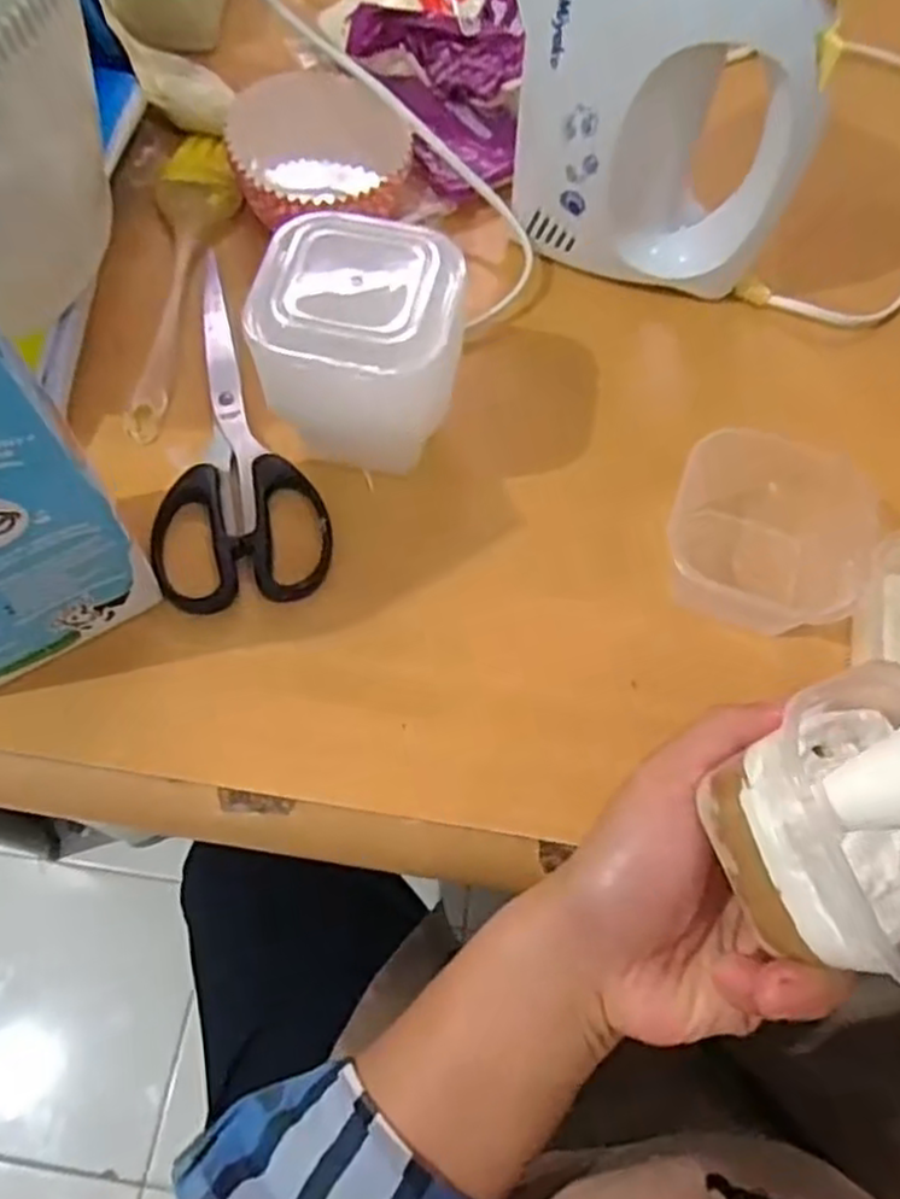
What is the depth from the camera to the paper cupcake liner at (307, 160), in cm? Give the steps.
Edges: (227, 149), (412, 149)
Actual size across the line of sight: about 9.7 cm
Apparent size = 412 - 227 = 185 px
Focal length: about 830 px
Depth = focal length * actual size / apparent size = 830 * 9.7 / 185 = 43.5 cm
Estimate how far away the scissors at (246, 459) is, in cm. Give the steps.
Edges: (221, 280), (159, 585)
Actual size across the line of sight: about 14.7 cm
Apparent size = sqrt((221 - 159)^2 + (585 - 280)^2) = 311 px
Depth = focal length * actual size / apparent size = 830 * 14.7 / 311 = 39.2 cm
